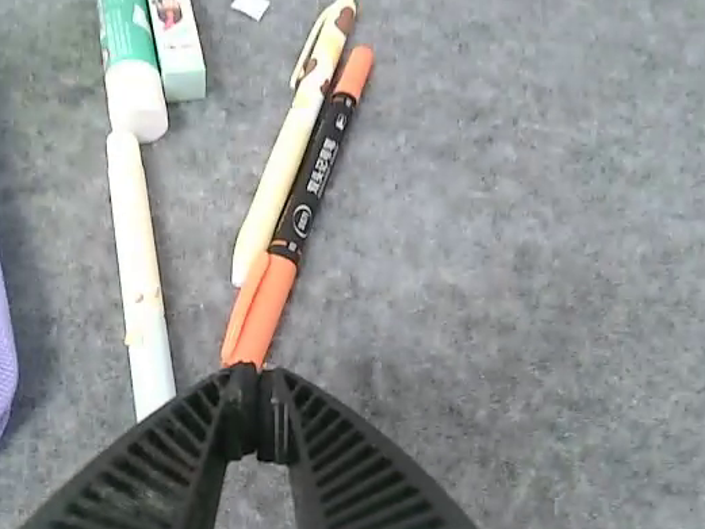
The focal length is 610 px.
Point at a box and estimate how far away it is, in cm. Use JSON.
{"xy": [173, 20], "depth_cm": 22.4}
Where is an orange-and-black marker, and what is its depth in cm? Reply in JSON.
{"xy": [263, 295], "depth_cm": 18.8}
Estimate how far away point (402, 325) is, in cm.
19.6
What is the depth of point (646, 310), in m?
0.200
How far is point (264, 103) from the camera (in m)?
0.231
